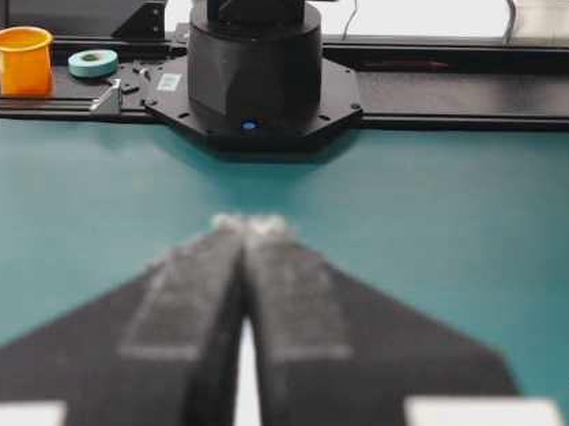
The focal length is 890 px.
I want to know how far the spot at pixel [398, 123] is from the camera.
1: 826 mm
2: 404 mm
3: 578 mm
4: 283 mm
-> 1: 826 mm
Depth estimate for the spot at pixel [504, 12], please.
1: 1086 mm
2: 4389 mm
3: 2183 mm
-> 1: 1086 mm
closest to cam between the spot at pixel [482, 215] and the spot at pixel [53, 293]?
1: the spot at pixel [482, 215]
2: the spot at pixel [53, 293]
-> 2: the spot at pixel [53, 293]
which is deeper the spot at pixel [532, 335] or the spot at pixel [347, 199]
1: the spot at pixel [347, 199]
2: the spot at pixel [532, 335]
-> 1: the spot at pixel [347, 199]
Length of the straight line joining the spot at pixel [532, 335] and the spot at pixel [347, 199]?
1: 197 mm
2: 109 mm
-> 1: 197 mm
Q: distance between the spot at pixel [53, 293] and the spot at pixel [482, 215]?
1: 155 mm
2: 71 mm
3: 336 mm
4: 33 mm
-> 3: 336 mm
